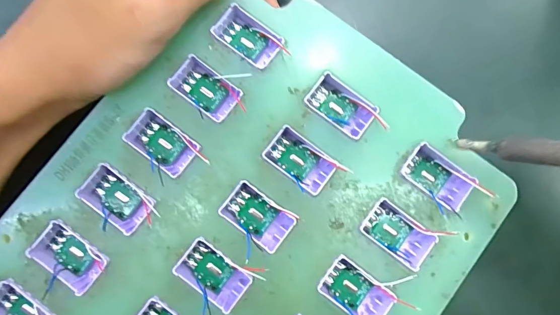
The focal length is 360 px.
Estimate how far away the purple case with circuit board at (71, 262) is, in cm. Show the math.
Opposite edges: (40, 235), (95, 280)
Actual size: about 3.2 cm
Size in pixels = sqrt((95 - 40)^2 + (280 - 235)^2) = 71 px
Distance = focal length * actual size / size in pixels = 360 * 3.2 / 71 = 16.2 cm
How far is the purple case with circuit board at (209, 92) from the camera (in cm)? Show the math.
Opposite edges: (178, 69), (232, 109)
Actual size: about 3.2 cm
Size in pixels = sqrt((232 - 178)^2 + (109 - 69)^2) = 67 px
Distance = focal length * actual size / size in pixels = 360 * 3.2 / 67 = 17.2 cm
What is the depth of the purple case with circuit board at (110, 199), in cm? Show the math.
Opposite edges: (89, 177), (141, 223)
Actual size: about 3.2 cm
Size in pixels = sqrt((141 - 89)^2 + (223 - 177)^2) = 69 px
Distance = focal length * actual size / size in pixels = 360 * 3.2 / 69 = 16.7 cm
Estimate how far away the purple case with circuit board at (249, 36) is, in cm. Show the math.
Opposite edges: (228, 7), (289, 53)
Actual size: about 3.7 cm
Size in pixels = sqrt((289 - 228)^2 + (53 - 7)^2) = 76 px
Distance = focal length * actual size / size in pixels = 360 * 3.7 / 76 = 17.5 cm
